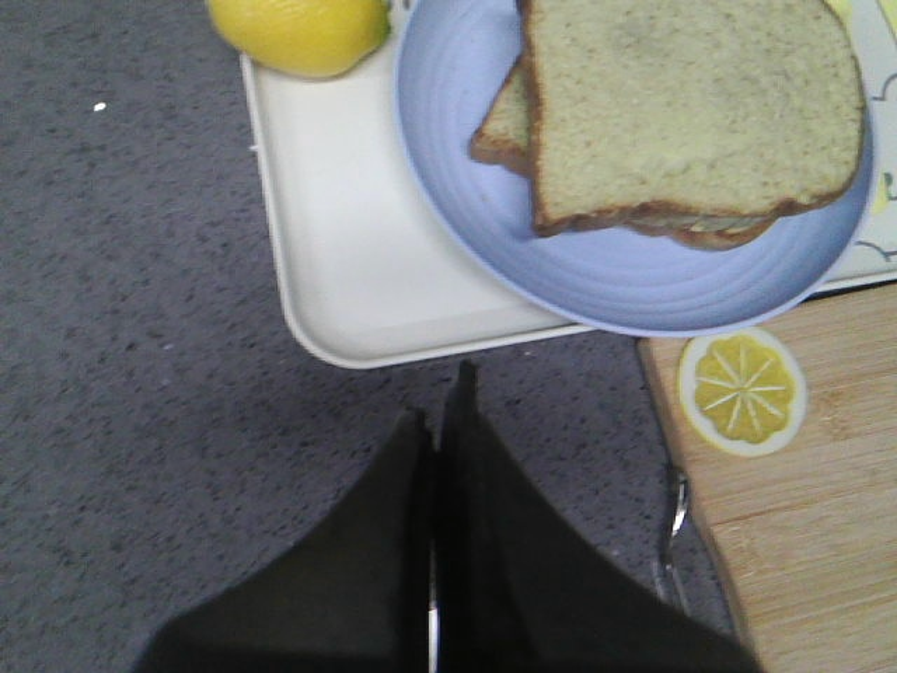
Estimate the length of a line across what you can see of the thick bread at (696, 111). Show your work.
True size ≈ 13.9 cm
Endpoints: (529, 118), (863, 105)
Size in pixels = √((863 − 529)² + (118 − 105)²) = 334 px
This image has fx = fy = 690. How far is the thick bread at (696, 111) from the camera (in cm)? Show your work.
Depth = focal length × true size ÷ size in pixels = 690 × 13.9 ÷ 334 = 28.7 cm
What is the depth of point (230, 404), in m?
0.298
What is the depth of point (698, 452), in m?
0.294
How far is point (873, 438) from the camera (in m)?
0.303
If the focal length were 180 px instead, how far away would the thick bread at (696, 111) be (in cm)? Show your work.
Depth = focal length × true size ÷ size in pixels = 180 × 13.9 ÷ 334 = 7.5 cm
